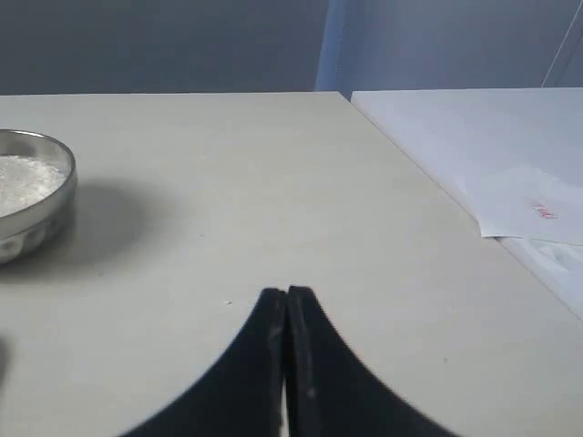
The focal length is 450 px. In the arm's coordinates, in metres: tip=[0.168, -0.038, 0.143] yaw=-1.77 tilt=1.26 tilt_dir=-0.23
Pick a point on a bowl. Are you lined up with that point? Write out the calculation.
Bowl: at (27, 195)
Spot straight below the gripper: below the picture
Error right in the picture ≈ -0.194 m
Error up in the picture ≈ 0.215 m
Picture right, in the arm's axes = (cos(yaw), sin(yaw)) = (cos(-1.77), sin(-1.77)) = (-0.198, -0.980)
Picture up, in the arm's axes = (-sin(yaw), cos(yaw)) = (0.980, -0.198)
Move = error right × picture right + error up × picture up = -0.194 × (-0.198, -0.980) + 0.215 × (0.980, -0.198) = (0.249, 0.148) m
Goal = tip + move = (0.168, -0.038) + (0.249, 0.148) = (0.417, 0.110) m
Length of the move = √(0.249² + 0.148²) = 0.290 m
Lined up (within 0.02 m)? 0.290 ≥ 0.02, so no
